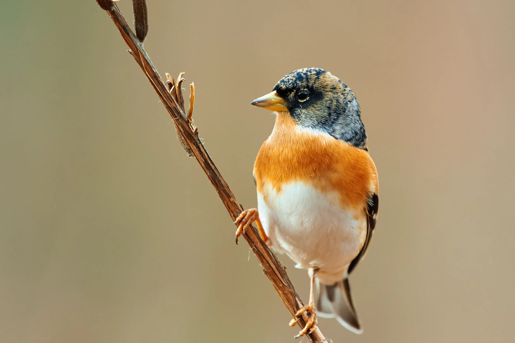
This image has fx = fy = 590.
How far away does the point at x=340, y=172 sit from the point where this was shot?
I'd say 27.5 cm.

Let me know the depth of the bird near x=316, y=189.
The camera is 27.0 cm from the bird near x=316, y=189.

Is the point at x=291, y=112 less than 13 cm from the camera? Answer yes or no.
No.

